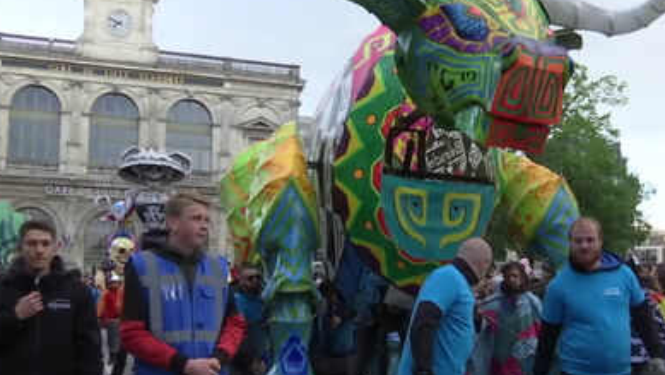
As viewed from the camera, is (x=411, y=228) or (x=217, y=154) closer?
(x=411, y=228)

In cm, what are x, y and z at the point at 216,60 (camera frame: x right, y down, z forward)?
(-606, -667, 4690)

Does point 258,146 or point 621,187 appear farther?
point 621,187

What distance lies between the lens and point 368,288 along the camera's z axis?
5557mm

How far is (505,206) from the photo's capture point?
6.07 meters

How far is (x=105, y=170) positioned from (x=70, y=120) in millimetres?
2909

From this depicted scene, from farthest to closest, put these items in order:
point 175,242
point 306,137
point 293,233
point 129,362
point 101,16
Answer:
point 101,16
point 129,362
point 306,137
point 293,233
point 175,242

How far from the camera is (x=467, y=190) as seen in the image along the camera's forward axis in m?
5.34

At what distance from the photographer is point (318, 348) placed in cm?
694

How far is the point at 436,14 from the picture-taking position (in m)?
4.88

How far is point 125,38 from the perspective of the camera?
4544cm

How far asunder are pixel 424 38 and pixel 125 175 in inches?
628

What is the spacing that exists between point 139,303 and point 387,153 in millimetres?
2062

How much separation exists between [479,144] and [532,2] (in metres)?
0.93

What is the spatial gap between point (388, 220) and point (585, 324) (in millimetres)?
1419

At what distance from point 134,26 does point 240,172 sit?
133ft

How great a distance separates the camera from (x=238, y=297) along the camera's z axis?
22.2ft

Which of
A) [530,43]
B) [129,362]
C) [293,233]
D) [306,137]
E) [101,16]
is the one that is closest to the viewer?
[530,43]

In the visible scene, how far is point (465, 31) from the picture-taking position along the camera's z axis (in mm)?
4728

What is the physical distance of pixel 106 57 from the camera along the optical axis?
44.9 meters

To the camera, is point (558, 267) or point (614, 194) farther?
point (614, 194)

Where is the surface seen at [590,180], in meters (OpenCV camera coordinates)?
(7.22, -0.22, 23.25)

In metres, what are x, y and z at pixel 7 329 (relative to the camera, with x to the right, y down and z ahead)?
(-1.37, 0.61, 3.79)
